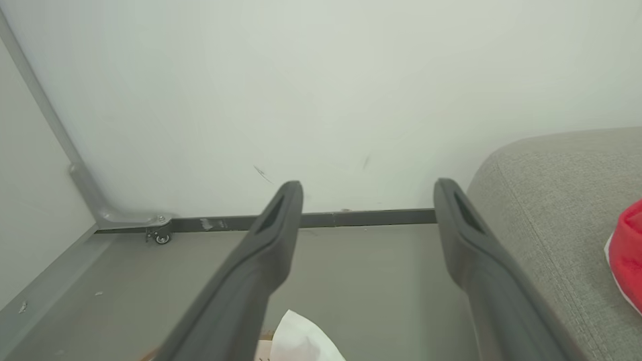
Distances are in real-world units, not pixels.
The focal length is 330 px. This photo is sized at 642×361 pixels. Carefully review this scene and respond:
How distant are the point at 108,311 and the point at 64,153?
0.417m

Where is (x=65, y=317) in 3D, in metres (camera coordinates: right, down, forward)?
(-0.589, 0.316, 0.793)

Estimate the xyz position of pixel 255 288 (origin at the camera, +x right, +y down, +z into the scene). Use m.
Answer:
(-0.015, 0.026, 0.081)

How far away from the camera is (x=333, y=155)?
0.789m

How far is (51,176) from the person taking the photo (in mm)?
846

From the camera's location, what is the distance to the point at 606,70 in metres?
0.578

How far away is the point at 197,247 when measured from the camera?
927 millimetres

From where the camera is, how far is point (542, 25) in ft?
1.841

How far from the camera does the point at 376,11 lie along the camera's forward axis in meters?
0.606

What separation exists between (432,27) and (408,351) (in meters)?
0.596

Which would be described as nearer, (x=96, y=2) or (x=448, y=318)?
(x=448, y=318)

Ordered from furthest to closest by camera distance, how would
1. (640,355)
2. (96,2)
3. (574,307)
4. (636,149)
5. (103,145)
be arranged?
(103,145) > (96,2) > (636,149) > (574,307) > (640,355)

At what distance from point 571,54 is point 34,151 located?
1181mm

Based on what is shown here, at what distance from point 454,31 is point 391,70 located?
13.5cm

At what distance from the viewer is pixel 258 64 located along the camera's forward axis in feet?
2.311

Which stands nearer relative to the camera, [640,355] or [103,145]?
[640,355]

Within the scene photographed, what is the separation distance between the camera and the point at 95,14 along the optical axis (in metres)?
0.713

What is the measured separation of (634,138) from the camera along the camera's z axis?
370 millimetres

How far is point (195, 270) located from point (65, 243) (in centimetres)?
33.7

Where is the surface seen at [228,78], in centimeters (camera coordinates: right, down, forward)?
(-19.9, -22.2, 73.4)

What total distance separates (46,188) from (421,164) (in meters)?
0.899

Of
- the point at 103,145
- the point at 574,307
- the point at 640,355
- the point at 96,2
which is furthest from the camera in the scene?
the point at 103,145

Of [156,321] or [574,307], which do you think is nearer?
[574,307]
